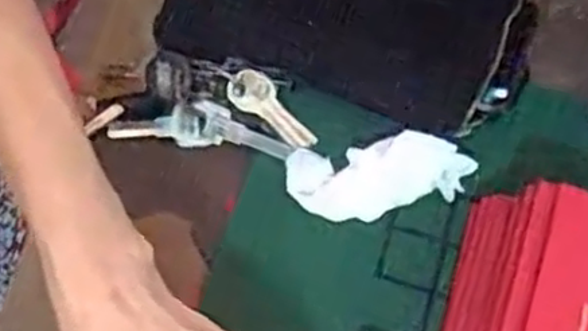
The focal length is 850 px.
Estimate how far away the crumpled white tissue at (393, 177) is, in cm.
45.3
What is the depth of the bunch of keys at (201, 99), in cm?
48.4
